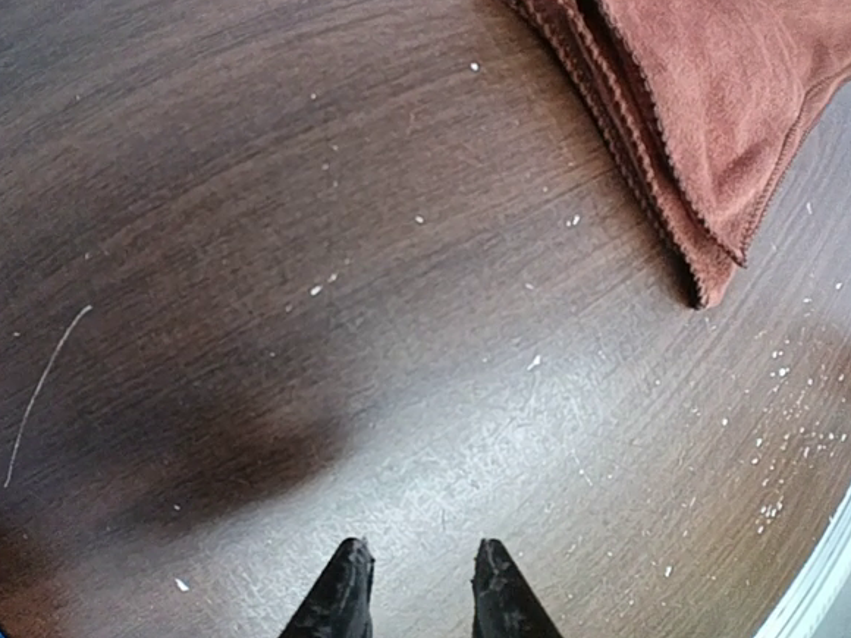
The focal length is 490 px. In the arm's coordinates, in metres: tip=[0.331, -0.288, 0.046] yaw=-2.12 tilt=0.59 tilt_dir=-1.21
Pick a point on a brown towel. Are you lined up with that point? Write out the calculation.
Brown towel: pixel (705, 53)
Where the gripper would land: (369, 502)
Error right in the picture ~ 0.138 m
Error up in the picture ~ 0.163 m
Picture right, in the arm's axes = (cos(yaw), sin(yaw)) = (cos(-2.12), sin(-2.12)) = (-0.522, -0.853)
Picture up, in the arm's axes = (-sin(yaw), cos(yaw)) = (0.853, -0.522)
Move = error right * picture right + error up * picture up = 0.138 * (-0.522, -0.853) + 0.163 * (0.853, -0.522) = (0.067, -0.203) m
Target = tip + move = (0.331, -0.288) + (0.067, -0.203) = (0.398, -0.491) m
Distance to move = sqrt(0.067**2 + (-0.203)**2) = 0.214 m
Lined up (within 0.02 m)? 0.214 >= 0.02, so no
